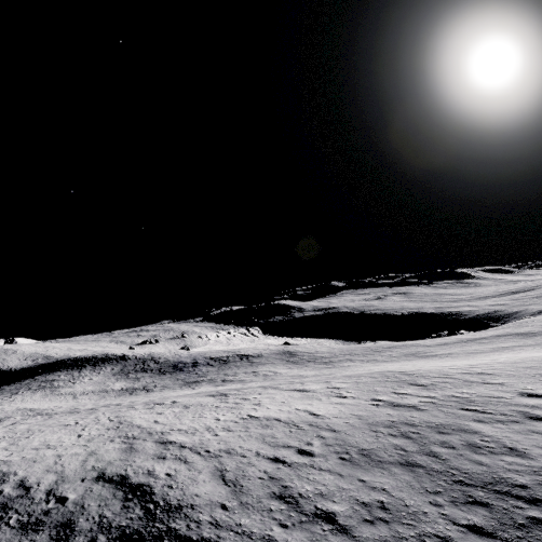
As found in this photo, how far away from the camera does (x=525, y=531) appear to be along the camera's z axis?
703cm

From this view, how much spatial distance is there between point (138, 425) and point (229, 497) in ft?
29.7

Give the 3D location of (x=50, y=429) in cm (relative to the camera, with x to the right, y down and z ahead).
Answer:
(-1219, 888, 1786)

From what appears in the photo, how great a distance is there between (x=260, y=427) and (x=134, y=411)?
10317mm

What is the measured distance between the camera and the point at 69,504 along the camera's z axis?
923 cm

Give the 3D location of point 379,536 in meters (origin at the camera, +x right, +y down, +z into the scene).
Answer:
(2.38, 5.89, 7.20)

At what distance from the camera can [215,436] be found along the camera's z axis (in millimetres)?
13373

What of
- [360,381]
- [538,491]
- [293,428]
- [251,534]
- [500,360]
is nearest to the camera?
[251,534]

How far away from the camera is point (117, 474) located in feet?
35.5

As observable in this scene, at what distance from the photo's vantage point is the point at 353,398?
17.3 metres

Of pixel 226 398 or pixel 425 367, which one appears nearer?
pixel 226 398

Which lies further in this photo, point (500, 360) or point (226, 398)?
point (500, 360)

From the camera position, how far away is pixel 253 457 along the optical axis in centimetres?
1135

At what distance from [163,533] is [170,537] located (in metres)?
0.23

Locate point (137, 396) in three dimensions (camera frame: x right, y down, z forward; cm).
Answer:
(-1772, 1708, 4377)

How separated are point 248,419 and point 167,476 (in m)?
5.52

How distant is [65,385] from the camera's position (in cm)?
5867

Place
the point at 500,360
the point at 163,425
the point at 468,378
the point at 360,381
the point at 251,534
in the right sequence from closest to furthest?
the point at 251,534 → the point at 163,425 → the point at 468,378 → the point at 360,381 → the point at 500,360

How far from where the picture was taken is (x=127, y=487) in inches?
392

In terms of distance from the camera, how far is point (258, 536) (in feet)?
24.6

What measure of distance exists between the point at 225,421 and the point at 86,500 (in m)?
6.94

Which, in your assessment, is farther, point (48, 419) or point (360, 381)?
point (48, 419)

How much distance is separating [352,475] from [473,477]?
10.5 feet
